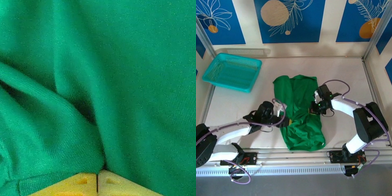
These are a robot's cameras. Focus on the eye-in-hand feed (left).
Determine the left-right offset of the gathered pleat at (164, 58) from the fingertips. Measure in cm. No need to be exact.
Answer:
3 right
